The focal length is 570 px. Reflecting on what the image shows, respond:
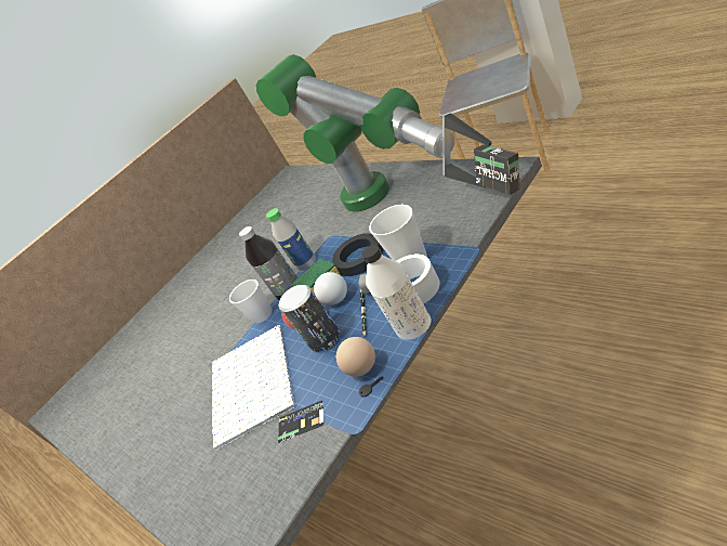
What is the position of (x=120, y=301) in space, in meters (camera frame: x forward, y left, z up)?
(1.510, 0.638, -0.075)

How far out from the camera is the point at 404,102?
4.175 ft

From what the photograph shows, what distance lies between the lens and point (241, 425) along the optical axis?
1012 mm

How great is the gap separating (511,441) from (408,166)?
3.158ft

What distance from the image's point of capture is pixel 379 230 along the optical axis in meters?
1.137

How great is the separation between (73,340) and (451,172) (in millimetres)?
1014

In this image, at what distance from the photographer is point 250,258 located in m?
1.200

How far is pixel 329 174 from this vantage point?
64.69 inches

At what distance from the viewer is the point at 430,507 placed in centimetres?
178.6

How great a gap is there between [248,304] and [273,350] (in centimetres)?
12.7

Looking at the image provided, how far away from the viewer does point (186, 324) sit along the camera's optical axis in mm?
1380

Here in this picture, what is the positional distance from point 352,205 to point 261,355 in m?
0.455

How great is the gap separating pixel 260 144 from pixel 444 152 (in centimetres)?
77.1

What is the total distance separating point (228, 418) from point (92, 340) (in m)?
0.626

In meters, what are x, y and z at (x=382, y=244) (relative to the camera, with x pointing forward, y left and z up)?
(1.101, -0.037, 0.056)

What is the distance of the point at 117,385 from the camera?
1319 mm

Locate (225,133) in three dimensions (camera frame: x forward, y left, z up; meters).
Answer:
(1.677, 0.404, 0.408)

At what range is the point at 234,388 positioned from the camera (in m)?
1.099
